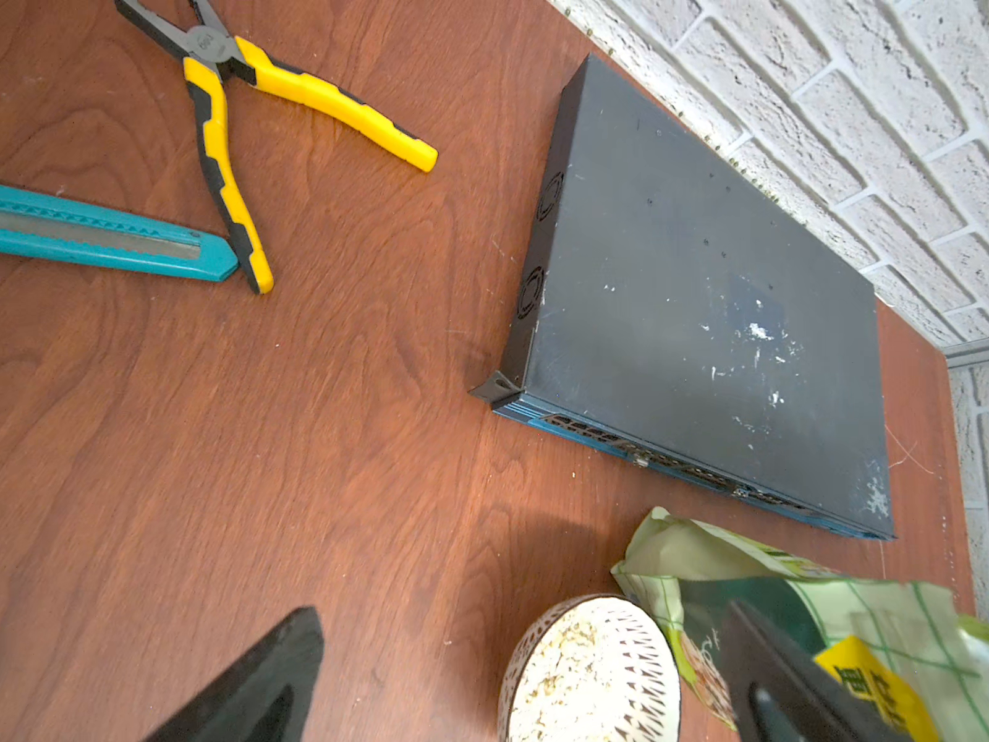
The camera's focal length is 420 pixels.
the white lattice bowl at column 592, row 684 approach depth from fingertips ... 3.3 inches
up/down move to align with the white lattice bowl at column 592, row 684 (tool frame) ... down: 6.9 inches
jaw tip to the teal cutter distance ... 10.0 inches
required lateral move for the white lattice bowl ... right
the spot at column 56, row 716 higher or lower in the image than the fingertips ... lower
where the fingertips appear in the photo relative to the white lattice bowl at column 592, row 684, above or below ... above
